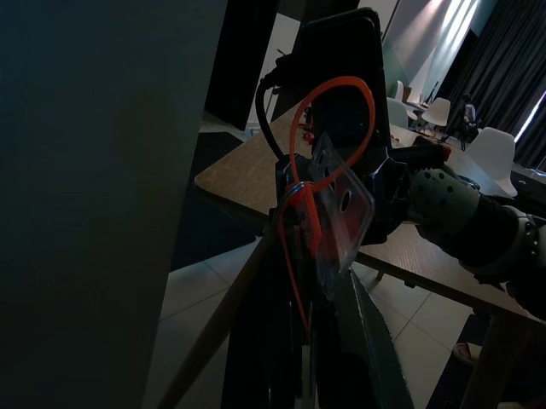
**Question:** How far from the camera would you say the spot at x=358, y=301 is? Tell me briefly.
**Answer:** It's 3.0 inches away.

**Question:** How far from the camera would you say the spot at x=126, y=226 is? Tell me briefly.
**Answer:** It's 16.1 inches away.

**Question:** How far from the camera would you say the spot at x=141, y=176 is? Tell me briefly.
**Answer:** It's 15.3 inches away.

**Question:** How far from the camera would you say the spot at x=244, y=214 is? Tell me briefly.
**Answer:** It's 18.0 inches away.

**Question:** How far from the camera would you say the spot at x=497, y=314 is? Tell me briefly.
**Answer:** It's 16.7 inches away.

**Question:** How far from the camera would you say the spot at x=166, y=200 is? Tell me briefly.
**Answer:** It's 17.0 inches away.

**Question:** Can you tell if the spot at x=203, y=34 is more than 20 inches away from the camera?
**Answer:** No.

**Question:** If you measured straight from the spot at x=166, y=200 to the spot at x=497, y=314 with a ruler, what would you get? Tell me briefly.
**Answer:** That's roughly 17.3 inches.

